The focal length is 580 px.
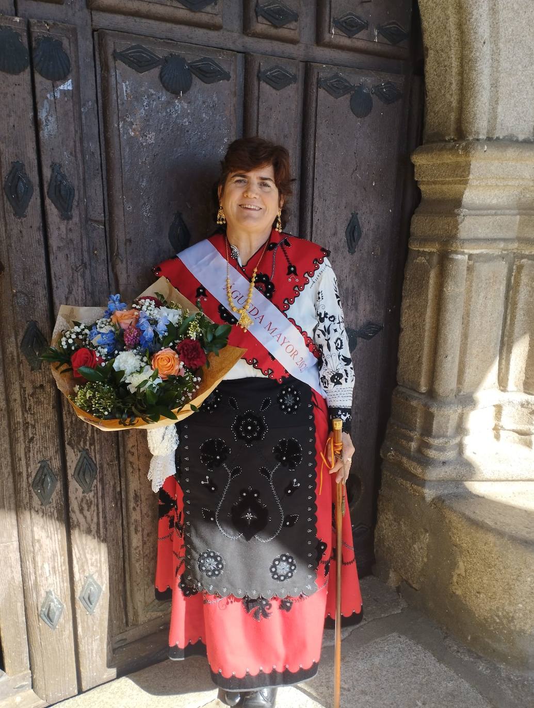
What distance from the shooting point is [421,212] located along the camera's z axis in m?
2.36

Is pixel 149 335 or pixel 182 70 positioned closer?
pixel 149 335

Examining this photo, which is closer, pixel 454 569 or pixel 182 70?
pixel 182 70

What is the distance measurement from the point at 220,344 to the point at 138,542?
960 millimetres

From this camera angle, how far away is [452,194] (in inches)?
88.0

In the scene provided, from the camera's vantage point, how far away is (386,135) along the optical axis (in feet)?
7.64

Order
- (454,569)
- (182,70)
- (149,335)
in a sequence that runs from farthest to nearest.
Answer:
1. (454,569)
2. (182,70)
3. (149,335)

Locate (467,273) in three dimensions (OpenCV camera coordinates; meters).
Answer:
(0.78, -0.32, 2.27)

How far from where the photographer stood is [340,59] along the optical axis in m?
2.17

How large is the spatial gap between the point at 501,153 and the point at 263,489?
1469 mm

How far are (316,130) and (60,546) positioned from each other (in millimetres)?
1738

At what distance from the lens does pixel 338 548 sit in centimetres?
200

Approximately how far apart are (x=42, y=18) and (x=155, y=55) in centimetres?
33

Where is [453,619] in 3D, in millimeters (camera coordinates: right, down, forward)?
(755, 1073, 2346)

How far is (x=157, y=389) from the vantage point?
1.52 meters

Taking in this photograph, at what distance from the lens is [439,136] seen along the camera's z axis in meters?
2.27

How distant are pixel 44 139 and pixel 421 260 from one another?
1471 millimetres

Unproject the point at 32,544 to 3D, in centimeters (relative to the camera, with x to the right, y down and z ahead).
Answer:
(-77, 62, 190)

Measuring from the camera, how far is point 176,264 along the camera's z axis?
6.23 feet

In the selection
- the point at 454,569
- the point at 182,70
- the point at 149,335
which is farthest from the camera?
the point at 454,569

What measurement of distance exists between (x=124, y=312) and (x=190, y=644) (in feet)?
4.23

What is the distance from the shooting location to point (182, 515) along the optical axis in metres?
1.96

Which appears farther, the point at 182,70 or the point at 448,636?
the point at 448,636
